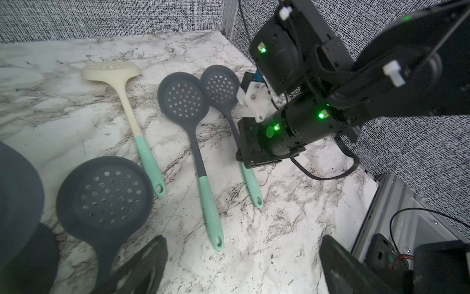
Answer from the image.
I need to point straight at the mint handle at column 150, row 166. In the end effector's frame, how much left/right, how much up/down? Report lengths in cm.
14.2 left, 5.3 down

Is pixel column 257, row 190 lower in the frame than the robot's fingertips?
no

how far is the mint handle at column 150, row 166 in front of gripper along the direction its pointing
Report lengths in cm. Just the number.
15.9

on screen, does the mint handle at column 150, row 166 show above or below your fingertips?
above

